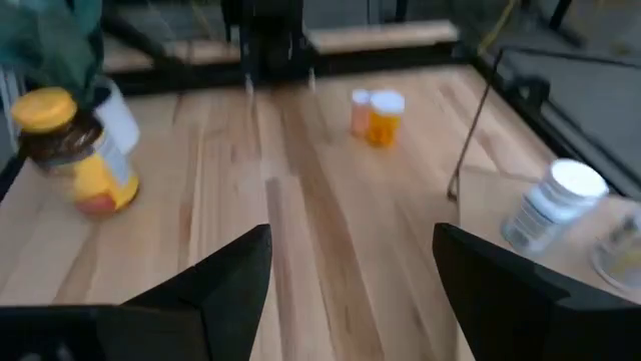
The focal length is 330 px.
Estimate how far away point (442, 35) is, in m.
0.66
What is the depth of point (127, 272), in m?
0.33
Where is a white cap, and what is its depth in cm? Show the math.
Pixel: (386, 100)
Edges: (371, 102), (404, 102)
Apparent span = 404 - 371 = 33 px
Real span: about 4.4 cm
Distance = focal length * real span / apparent span = 330 * 4.4 / 33 = 44.0 cm
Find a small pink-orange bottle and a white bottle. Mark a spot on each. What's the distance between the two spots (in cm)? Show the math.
Small pink-orange bottle: at (359, 94), depth: about 43.8 cm
White bottle: at (566, 195), depth: about 24.5 cm
Offset in the image plane: about 18.9 cm
Depth offset = 43.8 - 24.5 = 19.3 cm
Distance = sqrt(offset in the image plane^2 + depth offset^2) = sqrt(18.9^2 + 19.3^2) = 27.0 cm
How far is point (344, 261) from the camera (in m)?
0.34
